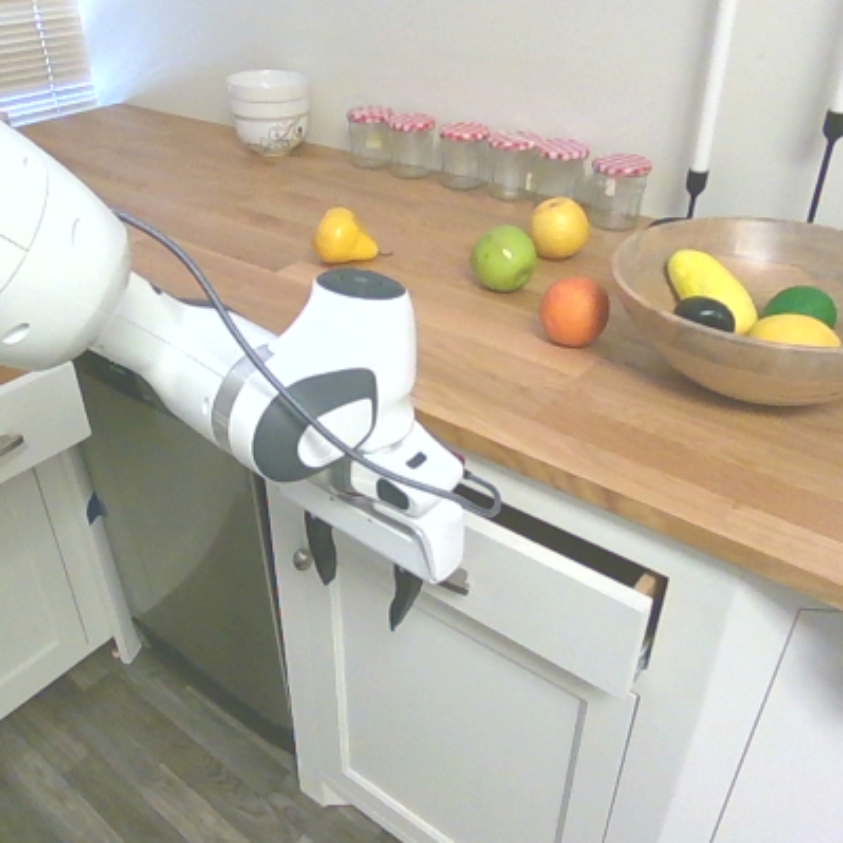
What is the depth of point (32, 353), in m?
0.391
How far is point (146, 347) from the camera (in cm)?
58.2
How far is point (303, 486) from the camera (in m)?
0.766
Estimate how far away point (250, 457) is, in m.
0.564
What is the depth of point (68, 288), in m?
0.378
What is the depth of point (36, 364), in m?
0.403
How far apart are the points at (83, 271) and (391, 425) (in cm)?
31.6
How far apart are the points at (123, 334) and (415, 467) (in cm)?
24.7
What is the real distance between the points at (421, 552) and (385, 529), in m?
0.040
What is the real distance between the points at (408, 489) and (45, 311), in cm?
33.9
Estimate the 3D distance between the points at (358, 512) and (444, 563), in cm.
9.3
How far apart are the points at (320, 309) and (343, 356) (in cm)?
3.8
